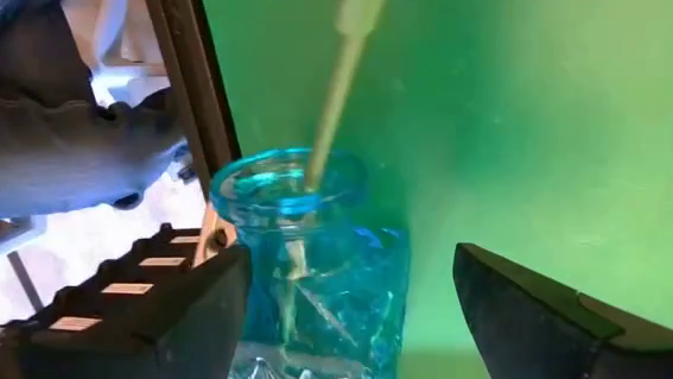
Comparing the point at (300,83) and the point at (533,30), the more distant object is the point at (300,83).
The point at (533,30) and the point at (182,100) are 12.3 centimetres apart.
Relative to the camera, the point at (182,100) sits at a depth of 14.8 centimetres.
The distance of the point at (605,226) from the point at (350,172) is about 8.5 centimetres.
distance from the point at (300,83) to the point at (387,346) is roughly 9.2 centimetres
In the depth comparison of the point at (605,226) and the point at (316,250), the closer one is the point at (316,250).
